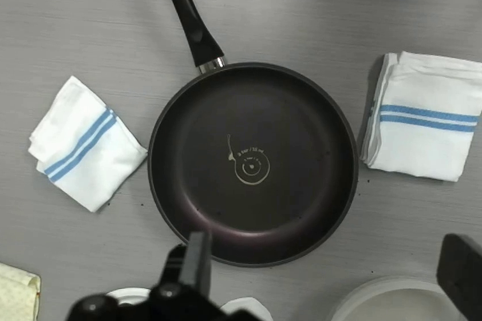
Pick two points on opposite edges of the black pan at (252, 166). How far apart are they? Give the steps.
Actual span ≈ 28.7 cm
Opposite edges: (157, 122), (355, 149)
Span in the image = √((355 - 157)² + (149 - 122)²) = 200 px
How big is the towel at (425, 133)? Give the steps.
Actual span ≈ 17.1 cm
Opposite edges: (417, 176), (440, 56)
Span in the image = √((440 - 417)² + (176 - 56)²) = 122 px
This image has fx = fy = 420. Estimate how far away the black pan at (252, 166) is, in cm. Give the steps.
Depth = focal length · actual span / span in the image = 420 · 28.7 / 200 = 60.3 cm
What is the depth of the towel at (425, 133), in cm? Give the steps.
Depth = focal length · actual span / span in the image = 420 · 17.1 / 122 = 58.9 cm
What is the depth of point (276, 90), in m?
0.623
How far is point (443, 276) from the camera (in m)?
0.160
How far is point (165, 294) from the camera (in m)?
0.112
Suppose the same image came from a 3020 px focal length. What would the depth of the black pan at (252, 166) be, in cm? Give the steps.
Depth = focal length · actual span / span in the image = 3020 · 28.7 / 200 = 433.4 cm
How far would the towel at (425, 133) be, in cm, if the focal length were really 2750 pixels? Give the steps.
Depth = focal length · actual span / span in the image = 2750 · 17.1 / 122 = 385.5 cm
